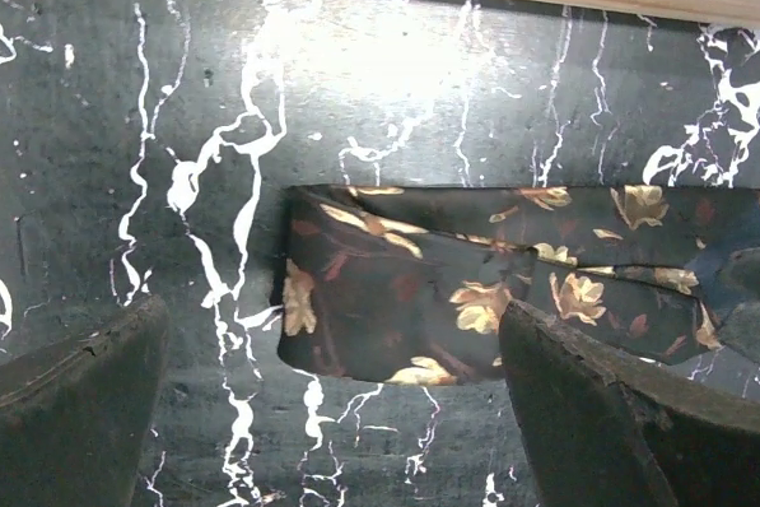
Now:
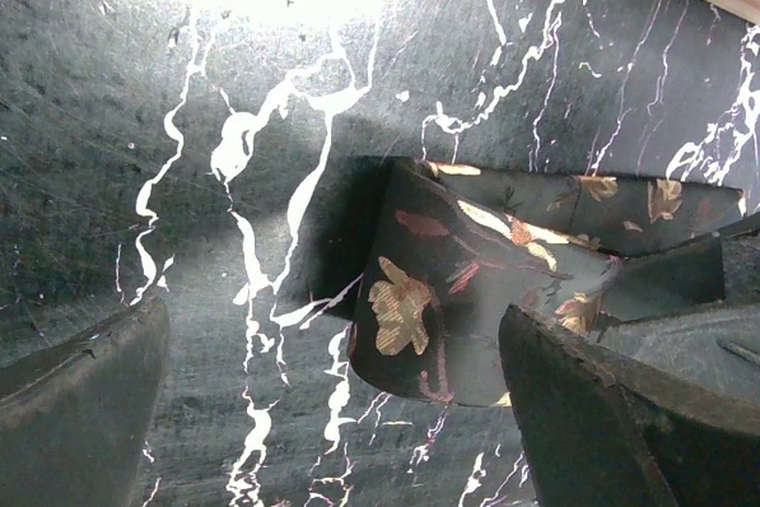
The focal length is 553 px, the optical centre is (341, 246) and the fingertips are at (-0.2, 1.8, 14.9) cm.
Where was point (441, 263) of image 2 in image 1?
[316, 256]
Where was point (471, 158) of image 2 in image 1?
[396, 180]
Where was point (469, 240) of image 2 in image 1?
[335, 235]
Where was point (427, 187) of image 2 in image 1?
[303, 198]
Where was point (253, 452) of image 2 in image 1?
[242, 439]
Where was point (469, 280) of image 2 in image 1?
[340, 269]
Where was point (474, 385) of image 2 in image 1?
[366, 358]
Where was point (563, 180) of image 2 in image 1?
[498, 192]
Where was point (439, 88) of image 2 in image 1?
[349, 126]
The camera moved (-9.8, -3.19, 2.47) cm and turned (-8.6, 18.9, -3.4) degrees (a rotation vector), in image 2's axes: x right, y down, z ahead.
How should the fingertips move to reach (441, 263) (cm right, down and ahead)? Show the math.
Match in image 1: (316, 256)
Lens distortion: small
With the camera's turn undone = (316, 256) rotated by (8.6, -18.9, 3.4) degrees = (124, 162)
Shift in x = 124 - 441 = -317 px
Pixels from centre = 124 - 341 = -217 px
Depth = (focal length × move right - pixels from centre × move ahead) / shift = (553 × (-9.8) - (-217) × 2.47) / (-317) = (-5419.4 - (-535.99)) / (-317) = -4883.41 / (-317) = 15.4 cm
Right of the camera = (x - centre x) × depth / focal length = (441 - 341) × 15.4 / 553 = 2.8 cm
Down from the camera = (y - centre y) × depth / focal length = (263 - 246) × 15.4 / 553 = 0.5 cm
From the fingertips = (right, down, depth) - fingertips = (2.8, 0.5, 15.4) - (-0.2, 1.8, 14.9) = (3.0, -1.3, 0.5) cm
Between the fingers? maybe
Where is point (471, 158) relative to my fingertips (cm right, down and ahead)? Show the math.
Match in image 1: (396, 180)
Lens distortion: small
With the camera's turn undone = (396, 180) rotated by (8.6, -18.9, 3.4) degrees = (216, 89)
Shift in x = 216 - 471 = -255 px
Pixels from centre = 216 - 341 = -125 px
Depth = (focal length × move right - pixels from centre × move ahead) / shift = (553 × (-9.8) - (-125) × 2.47) / (-255) = (-5419.4 - (-308.75)) / (-255) = -5110.65 / (-255) = 20.0 cm
Right of the camera = (x - centre x) × depth / focal length = (471 - 341) × 20.0 / 553 = 4.7 cm
Down from the camera = (y - centre y) × depth / focal length = (158 - 246) × 20.0 / 553 = -3.2 cm
From the fingertips = (right, down, depth) - fingertips = (4.7, -3.2, 20.0) - (-0.2, 1.8, 14.9) = (4.9, -5.0, 5.1) cm
Between the fingers? no
